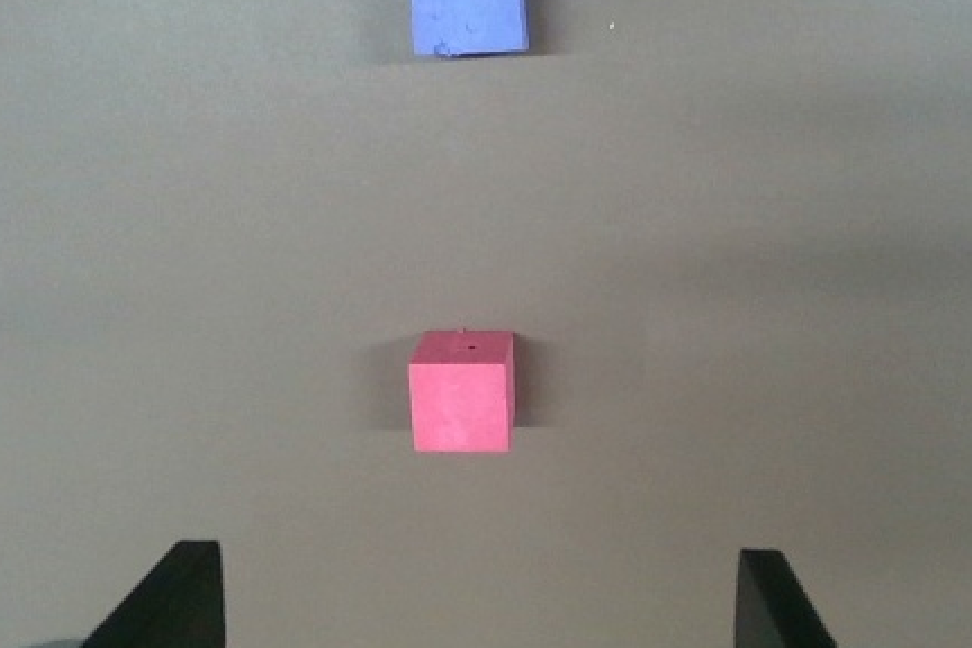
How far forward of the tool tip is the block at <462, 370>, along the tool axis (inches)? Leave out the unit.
14.4
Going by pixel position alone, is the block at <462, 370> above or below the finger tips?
above
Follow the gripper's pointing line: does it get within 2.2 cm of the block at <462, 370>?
nope
